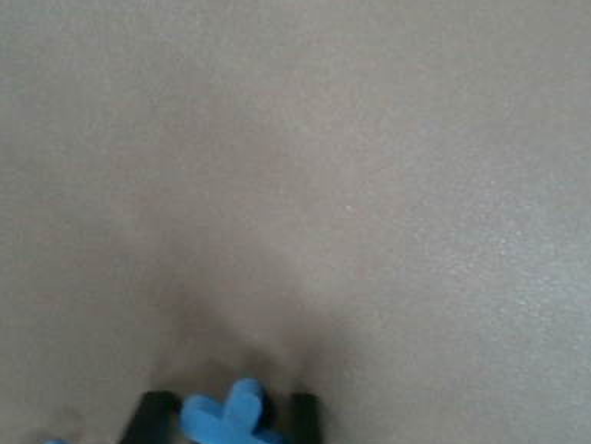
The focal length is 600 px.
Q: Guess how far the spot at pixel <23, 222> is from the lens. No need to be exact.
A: 15 centimetres
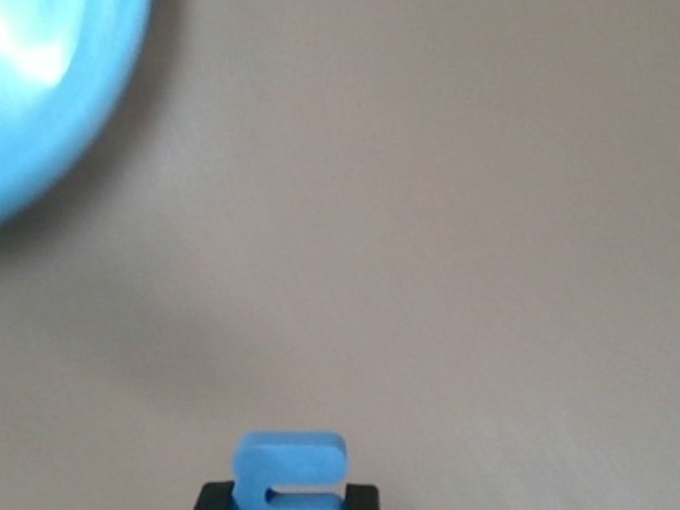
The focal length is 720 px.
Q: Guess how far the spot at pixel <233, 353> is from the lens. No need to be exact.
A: 25 centimetres
